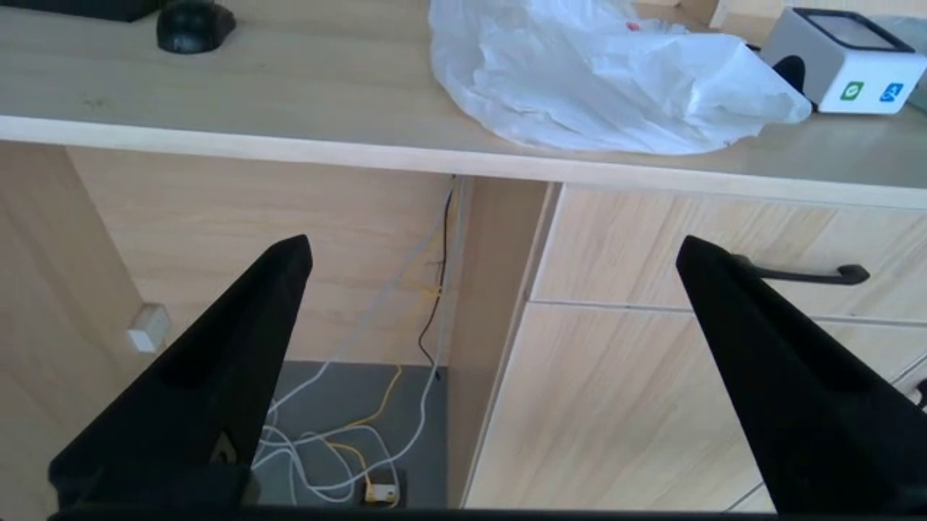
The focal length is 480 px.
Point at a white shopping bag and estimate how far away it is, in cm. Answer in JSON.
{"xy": [609, 73], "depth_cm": 27.0}
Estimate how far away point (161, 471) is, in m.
0.064
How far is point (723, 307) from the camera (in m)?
0.110
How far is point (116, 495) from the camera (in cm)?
6.1
